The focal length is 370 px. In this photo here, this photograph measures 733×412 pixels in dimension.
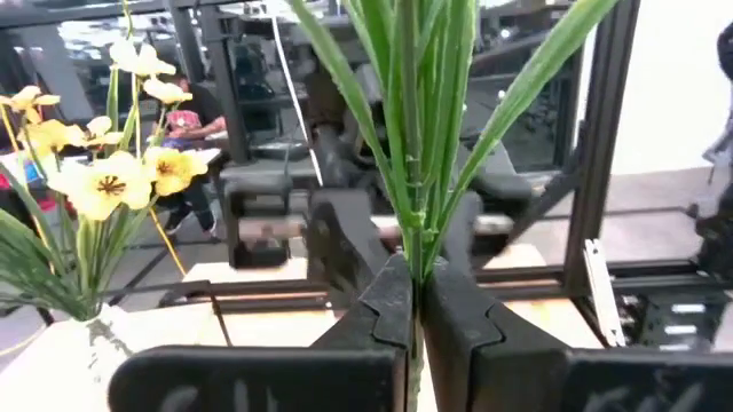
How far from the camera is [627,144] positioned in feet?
9.852

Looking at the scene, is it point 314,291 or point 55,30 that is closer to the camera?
point 314,291

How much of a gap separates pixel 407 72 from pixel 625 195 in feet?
11.274

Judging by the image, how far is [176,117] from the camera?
2.628 metres

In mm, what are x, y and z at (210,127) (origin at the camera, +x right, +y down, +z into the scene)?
(-1123, -578, 2598)

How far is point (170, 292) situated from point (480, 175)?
0.682 metres

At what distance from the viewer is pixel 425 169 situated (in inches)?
3.58

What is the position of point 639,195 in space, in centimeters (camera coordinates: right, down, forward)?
(209.6, -11.3, 285.2)

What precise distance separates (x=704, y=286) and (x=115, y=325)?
0.810 metres

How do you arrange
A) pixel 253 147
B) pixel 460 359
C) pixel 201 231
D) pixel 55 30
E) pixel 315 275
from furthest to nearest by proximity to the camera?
pixel 55 30
pixel 201 231
pixel 253 147
pixel 315 275
pixel 460 359

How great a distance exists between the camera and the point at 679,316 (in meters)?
0.607

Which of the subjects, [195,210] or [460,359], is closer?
[460,359]

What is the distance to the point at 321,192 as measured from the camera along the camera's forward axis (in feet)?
0.629

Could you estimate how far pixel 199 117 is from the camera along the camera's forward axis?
2.686 m

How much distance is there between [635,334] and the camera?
0.638 metres

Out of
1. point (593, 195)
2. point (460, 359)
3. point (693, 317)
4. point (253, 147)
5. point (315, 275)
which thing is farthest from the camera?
point (253, 147)

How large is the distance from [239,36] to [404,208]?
998mm

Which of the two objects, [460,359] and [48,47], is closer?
[460,359]

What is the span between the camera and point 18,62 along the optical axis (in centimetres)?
315.8

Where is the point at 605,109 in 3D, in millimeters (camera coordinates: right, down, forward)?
(314, -134, 490)

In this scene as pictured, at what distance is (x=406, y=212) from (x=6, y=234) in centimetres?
30.4

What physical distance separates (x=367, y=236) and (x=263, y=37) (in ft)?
3.171

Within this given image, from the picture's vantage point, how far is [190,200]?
2689 millimetres
